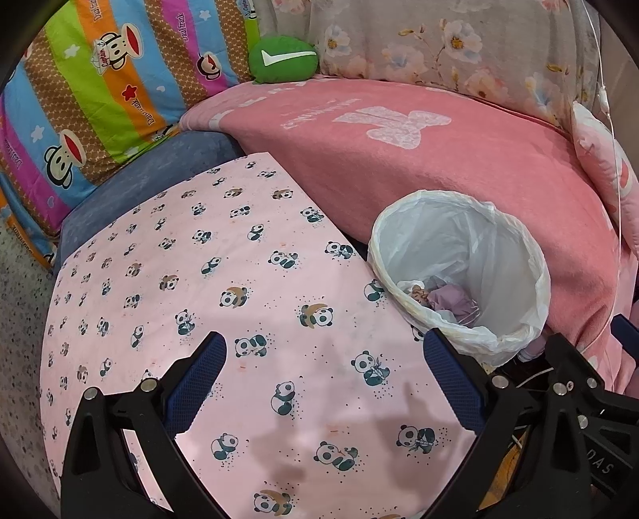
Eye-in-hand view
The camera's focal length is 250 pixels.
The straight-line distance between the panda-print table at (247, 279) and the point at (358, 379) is 0.169 m.
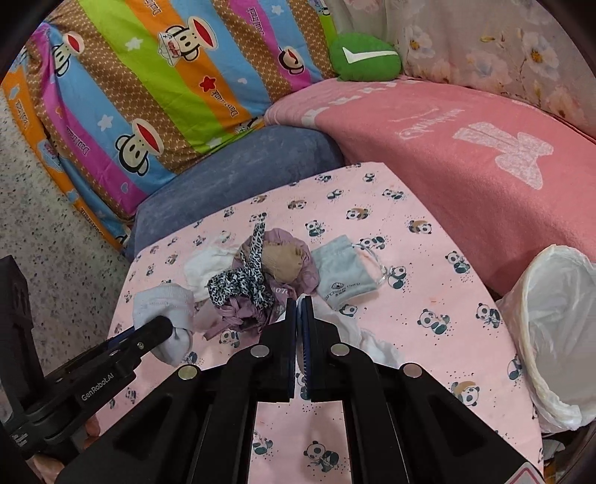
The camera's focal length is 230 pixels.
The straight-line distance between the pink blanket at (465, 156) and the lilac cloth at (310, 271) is 0.332 m.
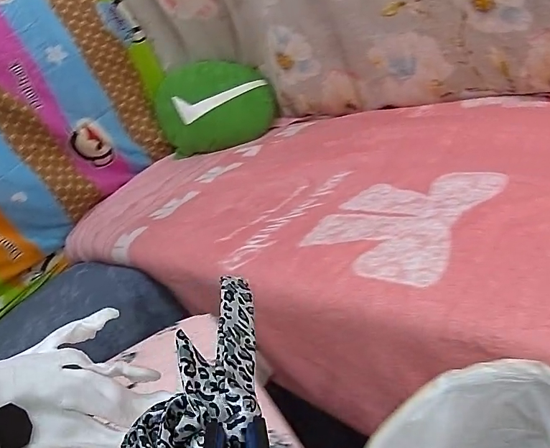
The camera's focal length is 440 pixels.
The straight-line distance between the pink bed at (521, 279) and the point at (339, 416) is 0.310 m.
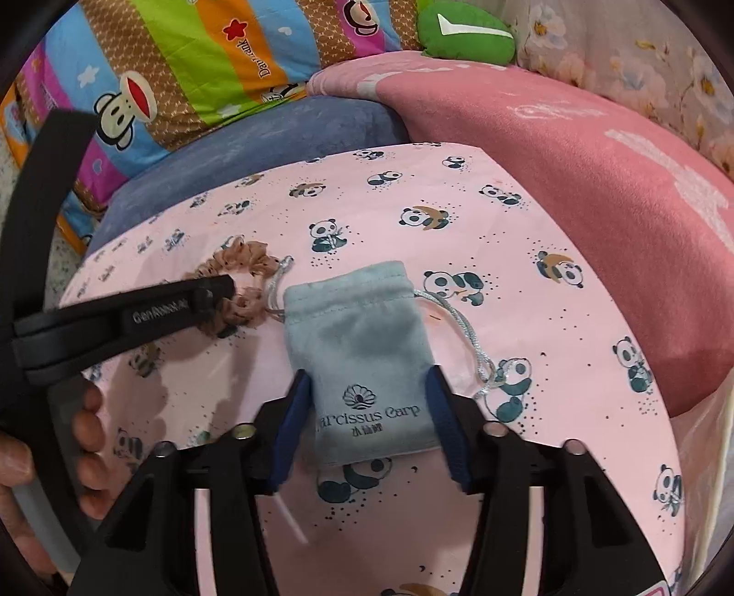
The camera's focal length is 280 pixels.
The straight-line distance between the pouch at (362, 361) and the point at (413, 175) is 0.184 m.
